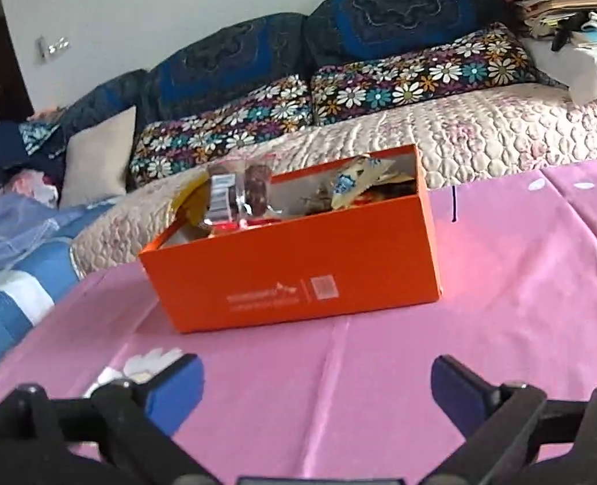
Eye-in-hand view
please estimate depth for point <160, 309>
Maybe 21.0 in.
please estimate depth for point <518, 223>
Maybe 17.0 in.
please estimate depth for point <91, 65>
Maybe 77.0 in.
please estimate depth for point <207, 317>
Maybe 17.0 in.
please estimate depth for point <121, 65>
Maybe 75.7 in.
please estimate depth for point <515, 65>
Maybe 44.6 in.
